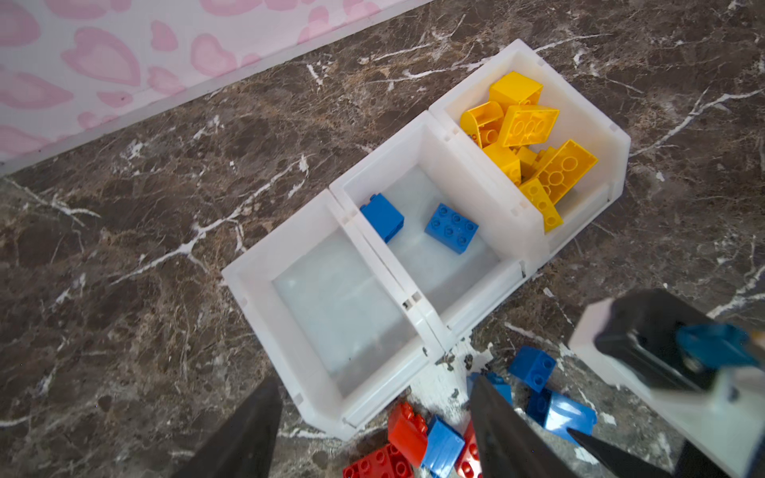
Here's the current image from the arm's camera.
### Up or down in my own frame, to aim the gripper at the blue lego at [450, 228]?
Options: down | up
down

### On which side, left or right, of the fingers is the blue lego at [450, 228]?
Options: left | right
right

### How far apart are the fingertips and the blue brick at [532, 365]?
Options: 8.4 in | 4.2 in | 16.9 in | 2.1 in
8.4 in

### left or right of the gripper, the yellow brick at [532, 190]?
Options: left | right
right

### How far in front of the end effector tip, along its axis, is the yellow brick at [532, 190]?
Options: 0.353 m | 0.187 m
0.187 m

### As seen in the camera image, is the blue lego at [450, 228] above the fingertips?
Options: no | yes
yes

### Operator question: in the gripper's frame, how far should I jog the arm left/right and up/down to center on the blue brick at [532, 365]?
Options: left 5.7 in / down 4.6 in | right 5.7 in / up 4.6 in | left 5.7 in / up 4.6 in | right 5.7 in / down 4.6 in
right 5.7 in / down 4.6 in

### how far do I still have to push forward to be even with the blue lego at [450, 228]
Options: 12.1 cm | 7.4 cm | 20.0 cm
20.0 cm

